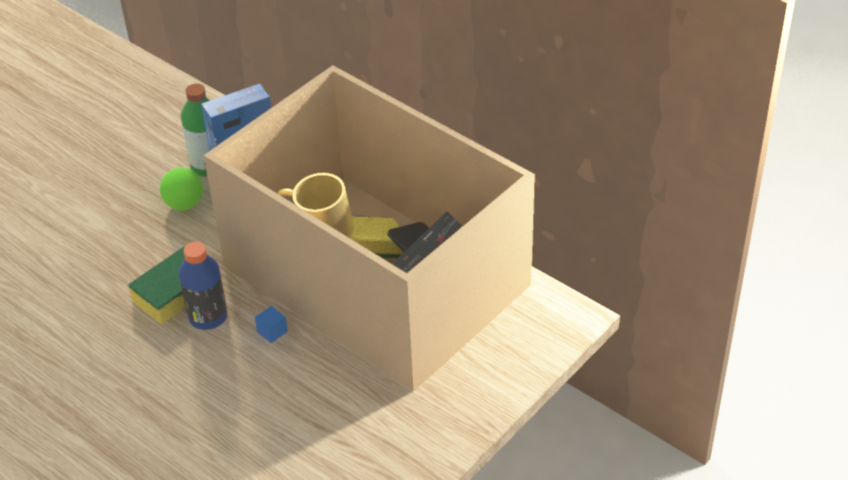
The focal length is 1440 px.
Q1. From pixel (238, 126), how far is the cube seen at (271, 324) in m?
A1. 0.34

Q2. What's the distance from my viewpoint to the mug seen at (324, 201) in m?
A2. 2.05

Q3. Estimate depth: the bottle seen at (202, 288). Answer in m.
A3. 2.01

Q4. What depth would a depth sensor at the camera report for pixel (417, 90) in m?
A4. 2.69

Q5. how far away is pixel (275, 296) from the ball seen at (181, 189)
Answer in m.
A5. 0.24

